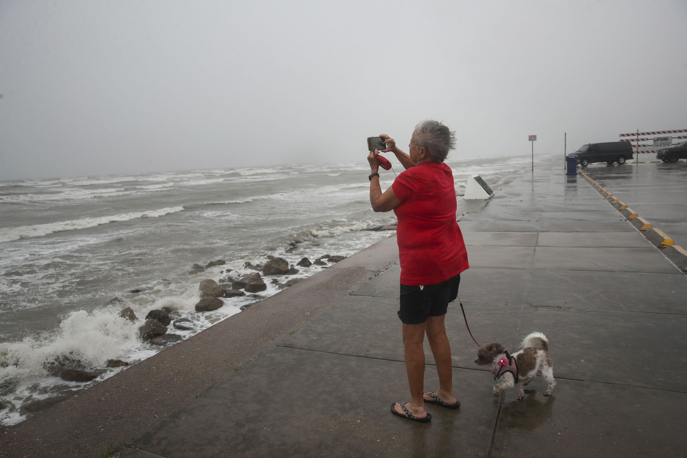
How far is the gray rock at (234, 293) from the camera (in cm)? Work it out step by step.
Endpoints: (223, 294), (245, 294)
Real size ≈ 35.9 cm
Size in pixels = 245 - 223 = 22 px
Focal length ≈ 440 px
Depth = focal length · real size / size in pixels = 440 · 35.9 / 22 = 718.0 cm
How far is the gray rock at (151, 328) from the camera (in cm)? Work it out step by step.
Endpoints: (139, 329), (167, 329)
Real size ≈ 37.0 cm
Size in pixels = 167 - 139 = 28 px
Depth = focal length · real size / size in pixels = 440 · 37.0 / 28 = 581.4 cm
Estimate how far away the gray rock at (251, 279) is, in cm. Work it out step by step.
Endpoints: (239, 280), (262, 279)
Real size ≈ 41.5 cm
Size in pixels = √((262 - 239)² + (280 - 279)²) = 23 px
Depth = focal length · real size / size in pixels = 440 · 41.5 / 23 = 793.9 cm
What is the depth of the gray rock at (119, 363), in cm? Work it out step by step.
Endpoints: (107, 363), (129, 364)
Real size ≈ 25.3 cm
Size in pixels = √((129 - 107)² + (364 - 363)²) = 22 px
Depth = focal length · real size / size in pixels = 440 · 25.3 / 22 = 506.0 cm
